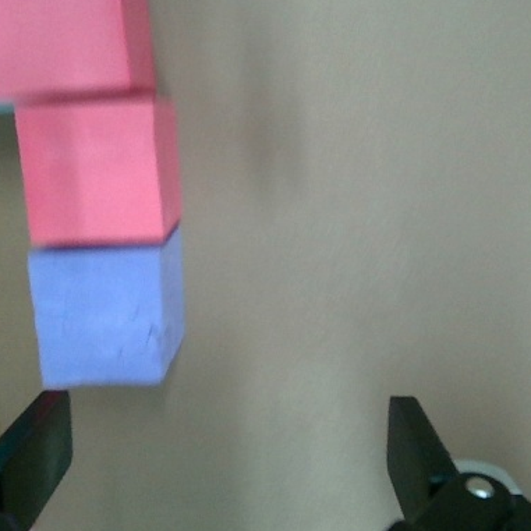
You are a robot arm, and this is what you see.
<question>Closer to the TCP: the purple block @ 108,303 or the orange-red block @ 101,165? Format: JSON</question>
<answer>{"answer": "purple block"}</answer>
